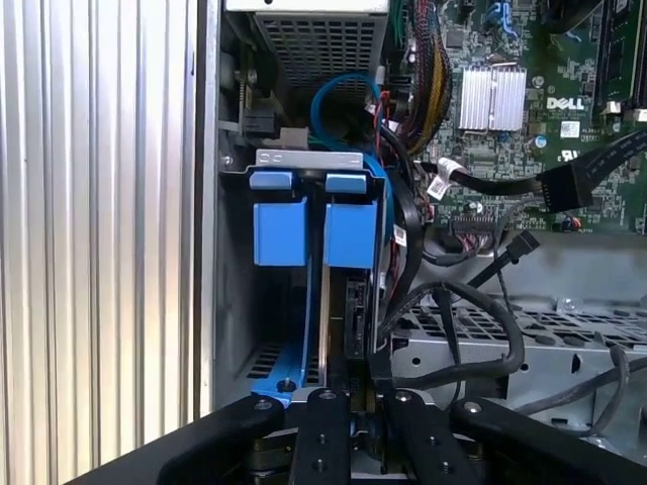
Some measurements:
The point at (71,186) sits 0.329 meters from the camera.
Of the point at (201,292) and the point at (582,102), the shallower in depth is the point at (201,292).
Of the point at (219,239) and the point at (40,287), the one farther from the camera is the point at (40,287).
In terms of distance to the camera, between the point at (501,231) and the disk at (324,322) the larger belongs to the point at (501,231).
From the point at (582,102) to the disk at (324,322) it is 0.252 meters.
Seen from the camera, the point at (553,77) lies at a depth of 0.281 meters.
